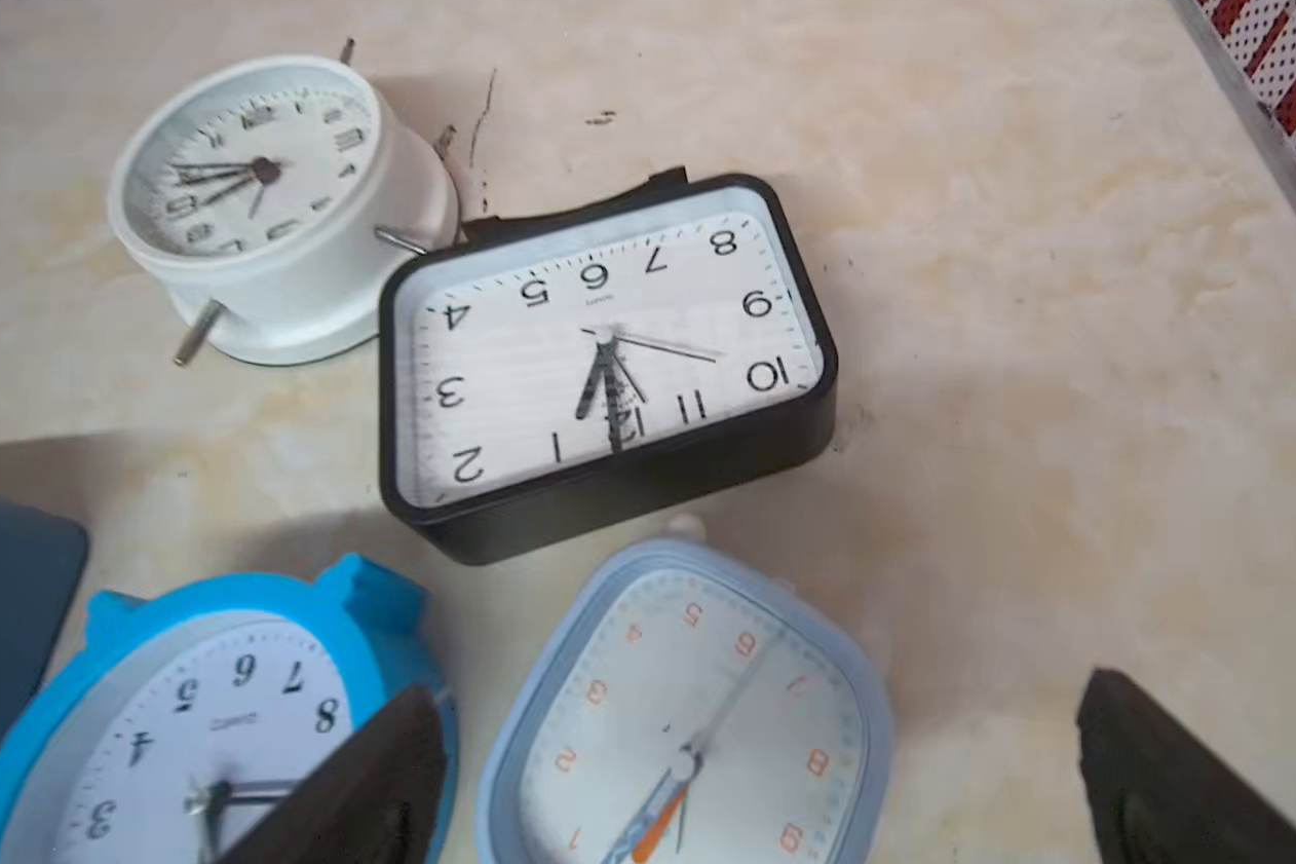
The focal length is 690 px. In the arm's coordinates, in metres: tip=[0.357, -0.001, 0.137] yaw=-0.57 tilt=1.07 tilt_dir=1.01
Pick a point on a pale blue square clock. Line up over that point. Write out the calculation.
Pale blue square clock: pixel (682, 755)
Spot straight below the gripper: (761, 782)
Offset right in the picture ≈ -0.020 m
Offset up in the picture ≈ 0.005 m
Picture right, in the arm's axes = (cos(yaw), sin(yaw)) = (cos(-0.57), sin(-0.57)) = (0.842, -0.540)
Picture up, in the arm's axes = (-sin(yaw), cos(yaw)) = (0.540, 0.842)
Move = offset right × picture right + offset up × picture up = -0.020 × (0.842, -0.540) + 0.005 × (0.540, 0.842) = (-0.014, 0.015) m
Goal = tip + move = (0.357, -0.001) + (-0.014, 0.015) = (0.343, 0.014) m
Distance to move = √((-0.014)² + 0.015²) = 0.021 m
Lined up before the move (within 0.02 m)? 0.021 ≥ 0.02, so no
